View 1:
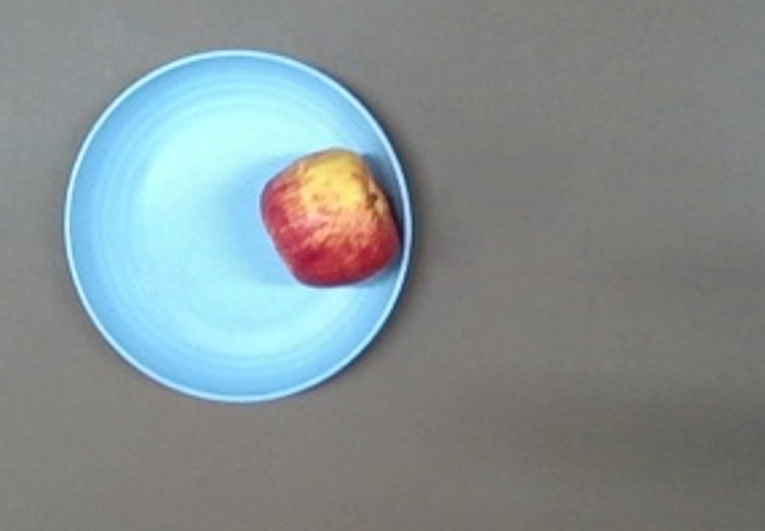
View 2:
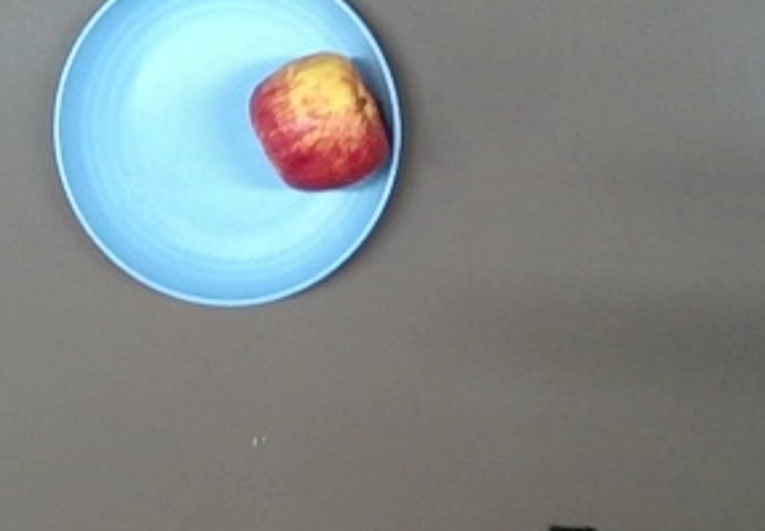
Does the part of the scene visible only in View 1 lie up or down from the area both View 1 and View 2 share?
up

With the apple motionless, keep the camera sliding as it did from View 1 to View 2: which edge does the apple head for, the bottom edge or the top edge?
the top edge

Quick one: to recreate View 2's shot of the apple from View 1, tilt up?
no

